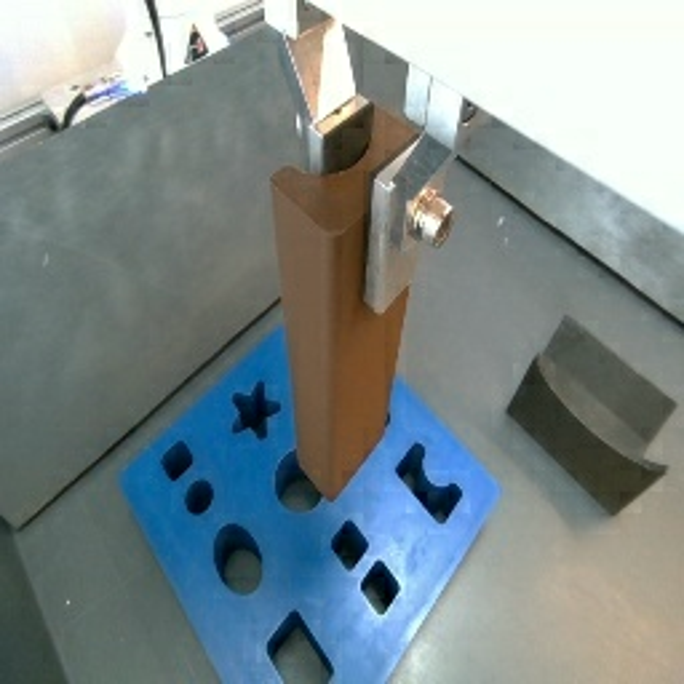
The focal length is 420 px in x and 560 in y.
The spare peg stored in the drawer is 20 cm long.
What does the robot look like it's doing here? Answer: It looks like it's holding a brown block over a blue board with shaped holes, likely to insert it.
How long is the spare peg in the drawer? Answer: The spare peg is 20 cm long.
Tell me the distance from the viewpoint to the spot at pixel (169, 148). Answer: 366 millimeters
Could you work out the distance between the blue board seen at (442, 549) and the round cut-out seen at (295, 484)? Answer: 140 millimeters
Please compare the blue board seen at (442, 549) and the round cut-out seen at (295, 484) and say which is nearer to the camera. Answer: The blue board
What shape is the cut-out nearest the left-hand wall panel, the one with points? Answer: It's a five-pointed star.
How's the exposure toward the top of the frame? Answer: Bright, washed out in places
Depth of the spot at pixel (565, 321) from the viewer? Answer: 456 millimeters
